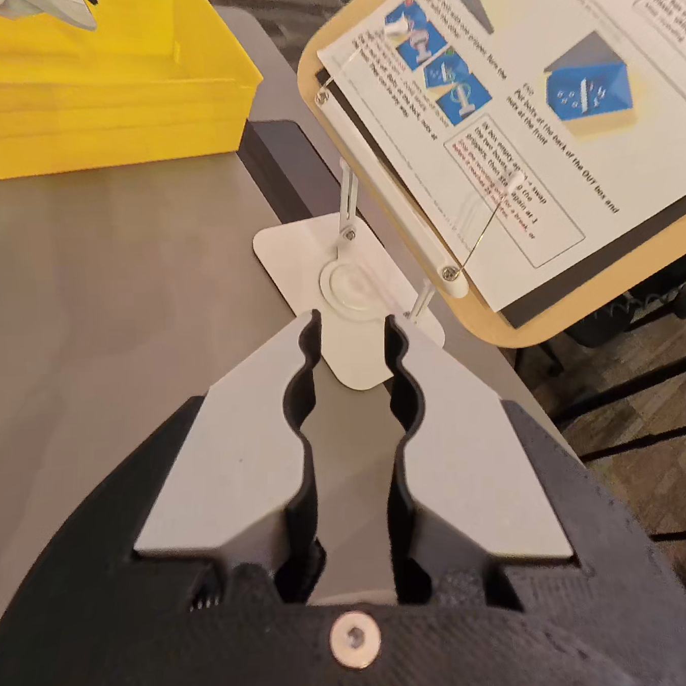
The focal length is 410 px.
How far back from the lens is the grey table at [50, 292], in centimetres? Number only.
37.6
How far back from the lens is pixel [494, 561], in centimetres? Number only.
6.1
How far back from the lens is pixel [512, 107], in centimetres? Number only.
31.9
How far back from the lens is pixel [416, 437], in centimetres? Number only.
8.3
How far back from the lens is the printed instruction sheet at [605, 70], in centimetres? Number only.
30.1
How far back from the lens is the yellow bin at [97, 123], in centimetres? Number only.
41.3
